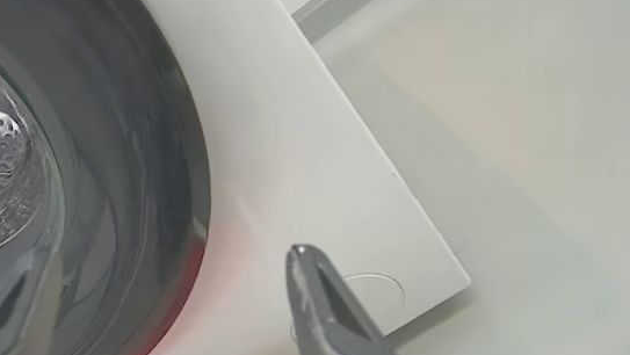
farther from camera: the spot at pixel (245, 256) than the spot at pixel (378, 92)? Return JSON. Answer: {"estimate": false}
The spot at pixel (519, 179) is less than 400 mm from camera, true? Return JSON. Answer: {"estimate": false}
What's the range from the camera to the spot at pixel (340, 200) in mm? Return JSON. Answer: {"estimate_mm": 483}
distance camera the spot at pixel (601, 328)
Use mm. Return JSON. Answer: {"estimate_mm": 528}
